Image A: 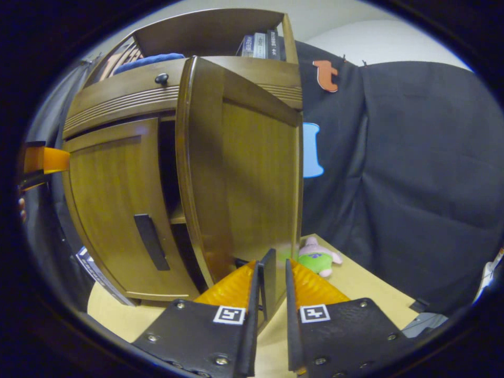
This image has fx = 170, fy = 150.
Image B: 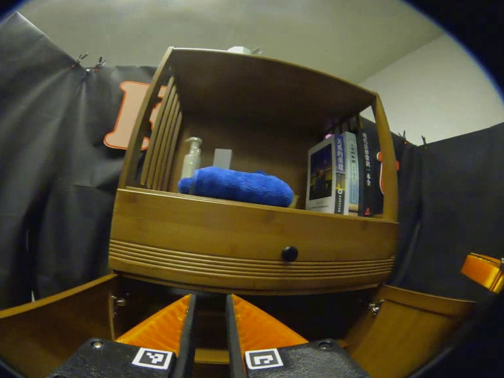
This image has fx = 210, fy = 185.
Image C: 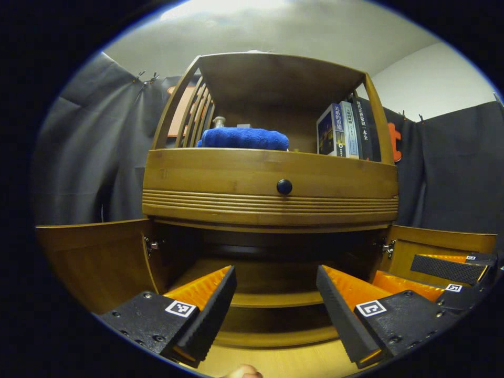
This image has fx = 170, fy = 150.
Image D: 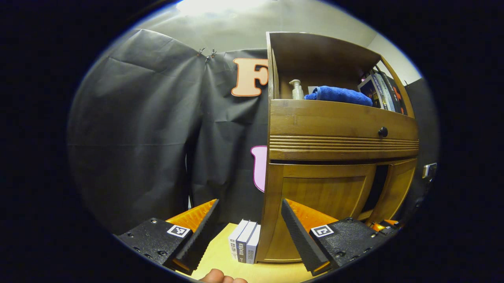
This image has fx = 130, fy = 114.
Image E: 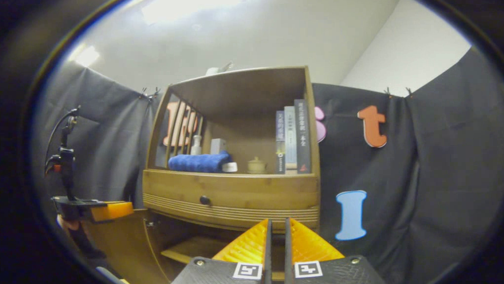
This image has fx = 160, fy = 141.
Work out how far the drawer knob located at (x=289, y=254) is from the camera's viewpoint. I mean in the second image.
11.0 in.
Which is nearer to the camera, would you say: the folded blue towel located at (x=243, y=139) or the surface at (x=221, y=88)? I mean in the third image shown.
The folded blue towel located at (x=243, y=139).
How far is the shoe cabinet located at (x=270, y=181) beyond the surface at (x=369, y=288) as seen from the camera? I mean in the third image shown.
8.0 in.
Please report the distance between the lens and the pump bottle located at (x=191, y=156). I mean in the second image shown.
20.1 in.
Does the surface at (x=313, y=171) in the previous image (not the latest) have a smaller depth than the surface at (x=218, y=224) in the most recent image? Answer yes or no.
Yes.
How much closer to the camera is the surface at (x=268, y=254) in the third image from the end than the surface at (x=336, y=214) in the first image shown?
17.5 in.
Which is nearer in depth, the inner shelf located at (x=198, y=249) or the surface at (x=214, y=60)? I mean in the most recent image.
The inner shelf located at (x=198, y=249).
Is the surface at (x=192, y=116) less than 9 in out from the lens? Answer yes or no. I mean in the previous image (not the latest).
No.
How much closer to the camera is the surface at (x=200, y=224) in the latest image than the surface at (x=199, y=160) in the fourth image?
8.5 in.
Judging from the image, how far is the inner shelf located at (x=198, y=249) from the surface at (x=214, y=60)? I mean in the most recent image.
99.4 in.
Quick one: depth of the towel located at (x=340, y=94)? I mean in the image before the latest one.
9.2 in.
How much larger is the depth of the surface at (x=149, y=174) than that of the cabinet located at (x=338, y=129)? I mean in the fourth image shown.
4.5 in.
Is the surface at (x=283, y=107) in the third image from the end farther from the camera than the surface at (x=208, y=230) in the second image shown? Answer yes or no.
Yes.
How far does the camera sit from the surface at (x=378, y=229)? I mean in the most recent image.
22.1 in.
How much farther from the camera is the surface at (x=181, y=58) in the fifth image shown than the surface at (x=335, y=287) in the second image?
64.8 in.
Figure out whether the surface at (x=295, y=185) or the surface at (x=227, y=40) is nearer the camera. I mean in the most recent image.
The surface at (x=295, y=185).
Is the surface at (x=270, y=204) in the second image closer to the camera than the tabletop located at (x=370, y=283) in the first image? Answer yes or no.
Yes.
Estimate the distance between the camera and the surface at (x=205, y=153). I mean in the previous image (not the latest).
23.4 in.
